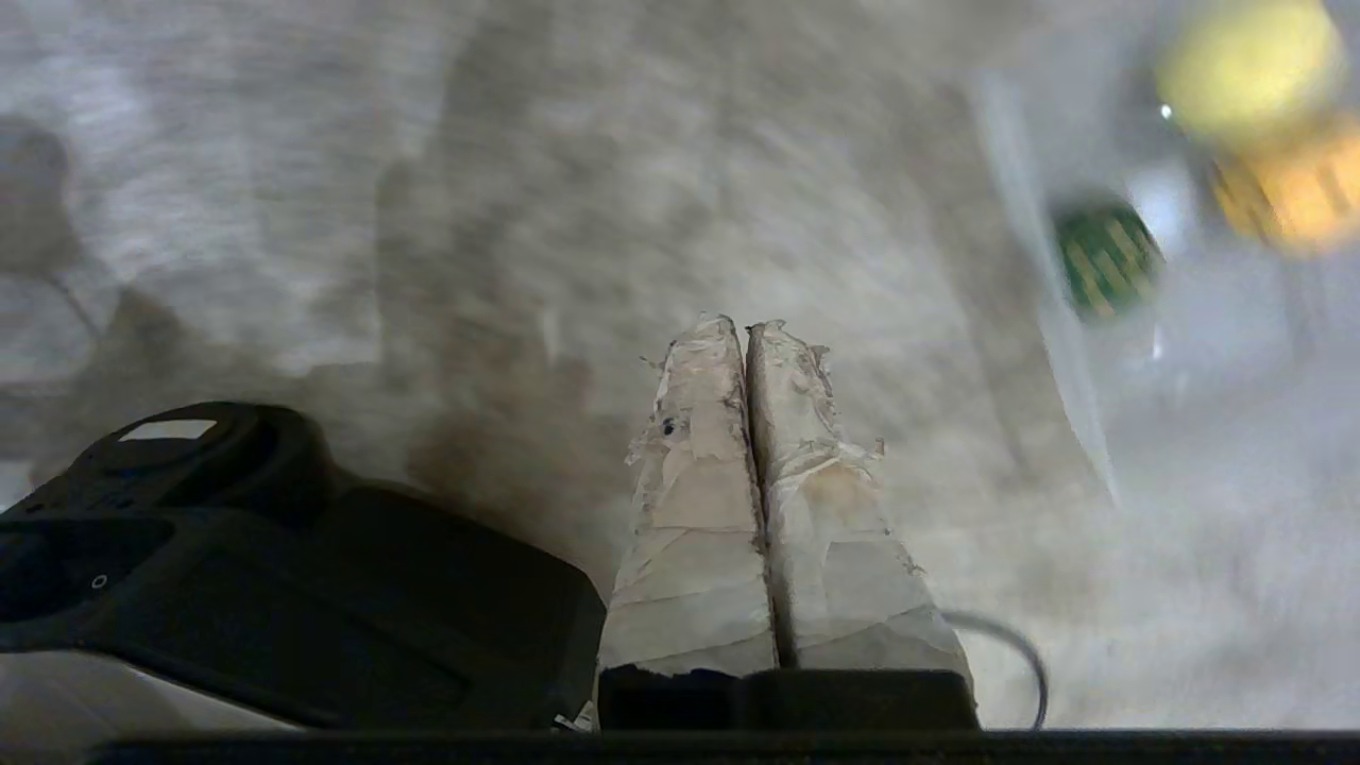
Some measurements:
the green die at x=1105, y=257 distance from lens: 409 mm
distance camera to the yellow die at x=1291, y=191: 386 mm
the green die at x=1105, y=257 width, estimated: 55 mm
